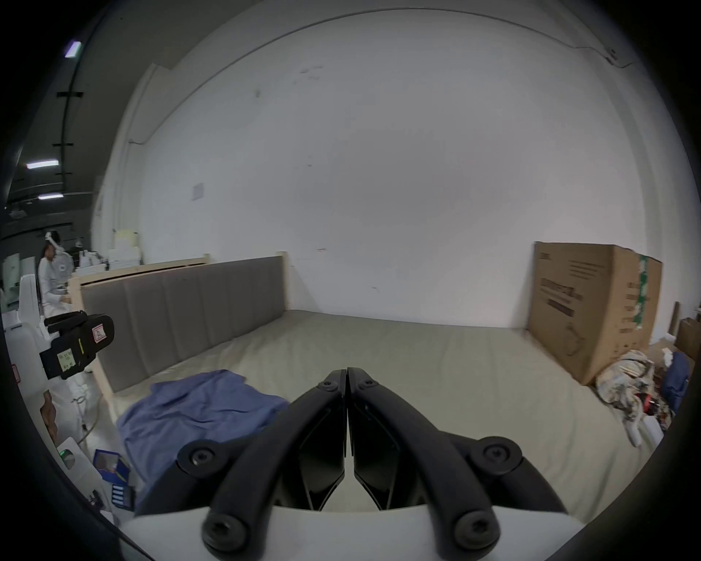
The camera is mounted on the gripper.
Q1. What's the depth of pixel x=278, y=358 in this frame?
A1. 707 mm.

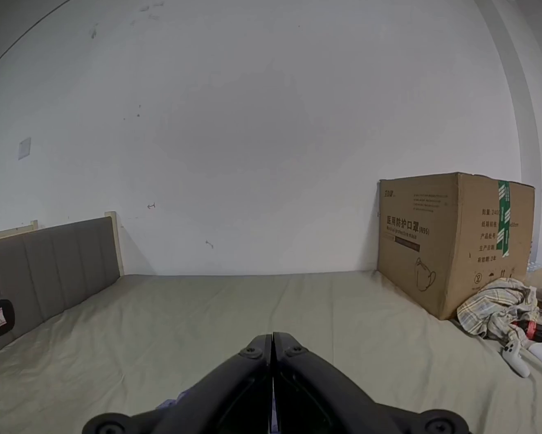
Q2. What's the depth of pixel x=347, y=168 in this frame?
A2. 1143 mm.

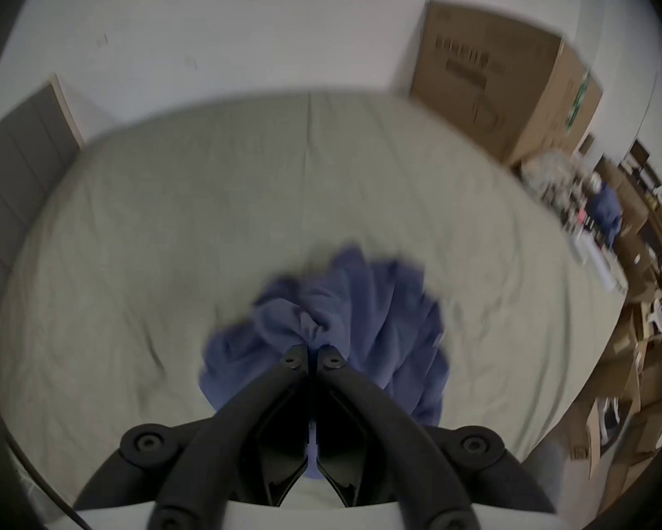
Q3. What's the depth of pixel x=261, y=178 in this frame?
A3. 396 mm.

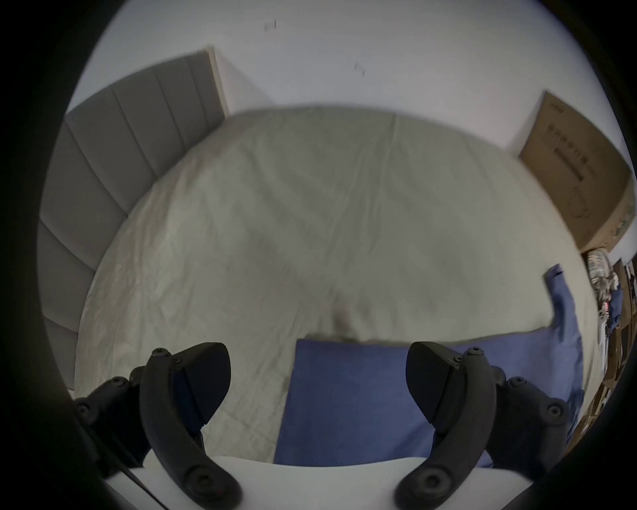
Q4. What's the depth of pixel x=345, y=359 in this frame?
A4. 157 mm.

